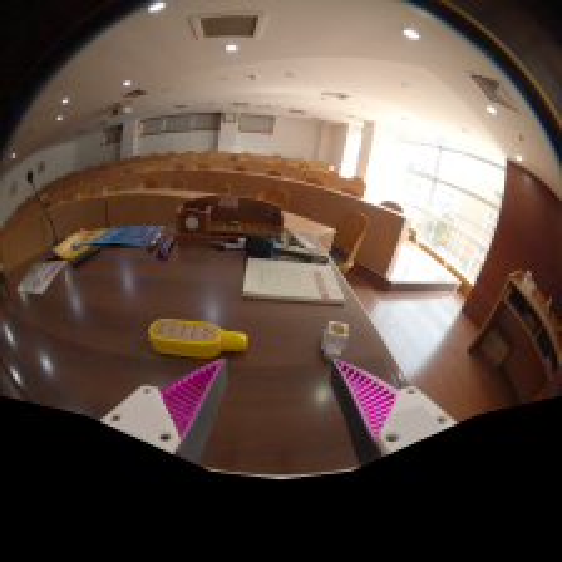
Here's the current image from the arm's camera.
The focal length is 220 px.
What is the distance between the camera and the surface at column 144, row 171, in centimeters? 316.7
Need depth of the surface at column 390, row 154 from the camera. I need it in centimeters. 442.2
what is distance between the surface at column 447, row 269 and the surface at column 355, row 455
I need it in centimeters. 427.6
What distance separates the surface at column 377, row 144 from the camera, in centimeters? 427.2
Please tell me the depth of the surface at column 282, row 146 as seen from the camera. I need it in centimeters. 617.5
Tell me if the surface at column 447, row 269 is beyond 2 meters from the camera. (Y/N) Y.
